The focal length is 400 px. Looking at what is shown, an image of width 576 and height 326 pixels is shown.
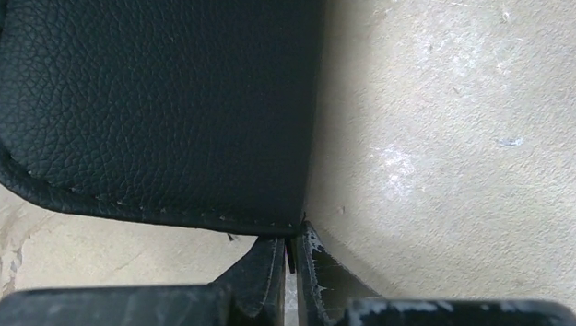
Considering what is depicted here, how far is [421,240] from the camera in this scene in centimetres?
13.3

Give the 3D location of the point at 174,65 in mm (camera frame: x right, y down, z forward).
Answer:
(-31, -27, 110)

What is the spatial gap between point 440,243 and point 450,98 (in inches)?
2.00

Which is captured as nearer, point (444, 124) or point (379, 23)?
point (444, 124)

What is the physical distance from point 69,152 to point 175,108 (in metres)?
0.028

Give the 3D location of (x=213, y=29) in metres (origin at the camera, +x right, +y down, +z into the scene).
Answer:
(-0.022, -0.039, 0.116)

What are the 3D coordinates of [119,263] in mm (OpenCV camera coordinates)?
(-82, 49, 196)

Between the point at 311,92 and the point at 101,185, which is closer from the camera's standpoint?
the point at 101,185

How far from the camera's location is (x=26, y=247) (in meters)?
0.234

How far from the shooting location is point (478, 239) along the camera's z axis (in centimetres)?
12.5

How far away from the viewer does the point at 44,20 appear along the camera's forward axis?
97 mm

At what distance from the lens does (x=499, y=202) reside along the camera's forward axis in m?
0.125

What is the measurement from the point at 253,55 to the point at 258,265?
0.063m

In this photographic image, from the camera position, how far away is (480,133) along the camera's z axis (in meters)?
0.132

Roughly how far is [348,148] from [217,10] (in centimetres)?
6.9

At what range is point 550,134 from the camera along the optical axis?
0.122 meters

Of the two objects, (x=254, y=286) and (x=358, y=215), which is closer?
(x=254, y=286)

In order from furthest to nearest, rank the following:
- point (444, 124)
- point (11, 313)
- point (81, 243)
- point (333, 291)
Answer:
point (81, 243), point (444, 124), point (333, 291), point (11, 313)

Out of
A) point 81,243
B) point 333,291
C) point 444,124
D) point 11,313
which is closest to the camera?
point 11,313

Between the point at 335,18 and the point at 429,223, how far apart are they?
94 mm

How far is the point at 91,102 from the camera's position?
0.329 feet

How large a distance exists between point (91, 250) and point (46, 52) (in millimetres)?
139

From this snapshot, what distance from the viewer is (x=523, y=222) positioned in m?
0.120
